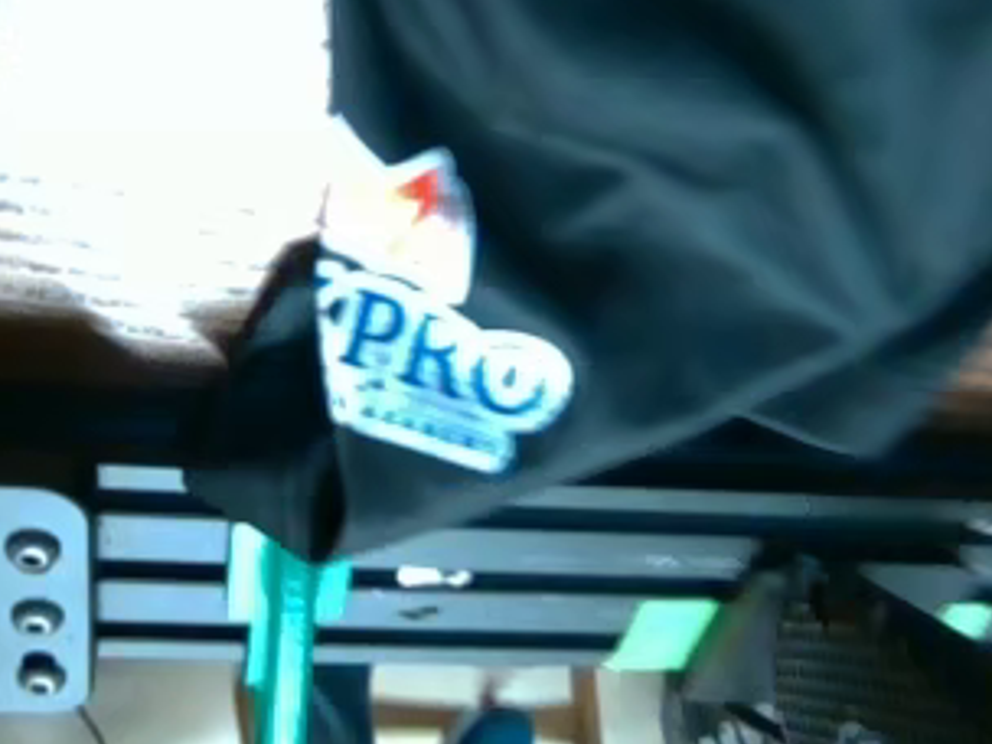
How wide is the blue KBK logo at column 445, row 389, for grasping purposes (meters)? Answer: That'd be about 0.022 meters.
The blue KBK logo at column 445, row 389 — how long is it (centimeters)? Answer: Probably 3.9 centimeters.
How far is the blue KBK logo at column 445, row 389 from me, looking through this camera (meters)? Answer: That's 0.166 meters.
